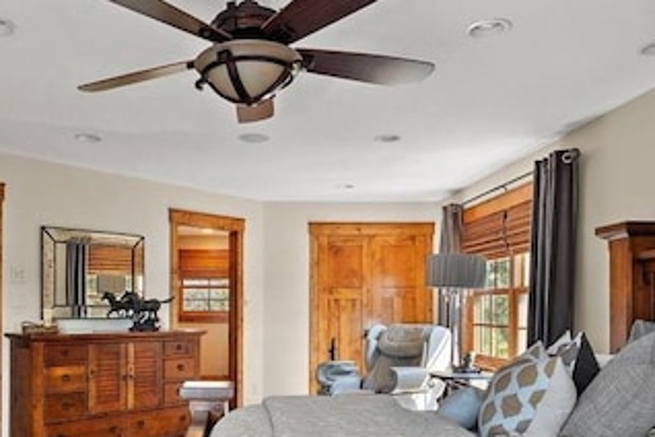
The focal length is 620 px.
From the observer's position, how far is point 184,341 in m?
5.05

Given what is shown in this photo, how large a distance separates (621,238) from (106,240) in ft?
12.3

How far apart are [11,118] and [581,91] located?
323 cm

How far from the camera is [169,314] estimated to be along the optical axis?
225 inches

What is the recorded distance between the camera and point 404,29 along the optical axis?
2.75 m

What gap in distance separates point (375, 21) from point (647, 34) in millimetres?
1131

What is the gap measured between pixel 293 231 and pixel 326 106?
3.17m

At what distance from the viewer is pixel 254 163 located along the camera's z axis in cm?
504

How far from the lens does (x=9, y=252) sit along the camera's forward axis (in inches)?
175

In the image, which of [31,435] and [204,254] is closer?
[31,435]

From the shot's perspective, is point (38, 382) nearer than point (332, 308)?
Yes

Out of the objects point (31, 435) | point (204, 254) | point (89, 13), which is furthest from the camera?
point (204, 254)

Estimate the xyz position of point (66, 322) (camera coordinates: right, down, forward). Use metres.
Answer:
(-2.10, 0.83, 4.71)

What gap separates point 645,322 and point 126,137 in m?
3.18

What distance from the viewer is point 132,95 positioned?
338 centimetres

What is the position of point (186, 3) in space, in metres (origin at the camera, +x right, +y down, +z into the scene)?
(-0.55, -0.80, 2.43)

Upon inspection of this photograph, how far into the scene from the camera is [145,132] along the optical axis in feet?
13.4

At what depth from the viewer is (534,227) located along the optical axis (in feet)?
14.7

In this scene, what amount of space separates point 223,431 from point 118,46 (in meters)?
1.72

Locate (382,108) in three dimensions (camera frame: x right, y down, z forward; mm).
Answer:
(284, -605, 3760)

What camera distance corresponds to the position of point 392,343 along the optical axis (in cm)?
562

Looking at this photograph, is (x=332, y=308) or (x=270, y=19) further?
(x=332, y=308)

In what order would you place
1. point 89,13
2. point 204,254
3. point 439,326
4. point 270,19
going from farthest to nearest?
1. point 204,254
2. point 439,326
3. point 89,13
4. point 270,19
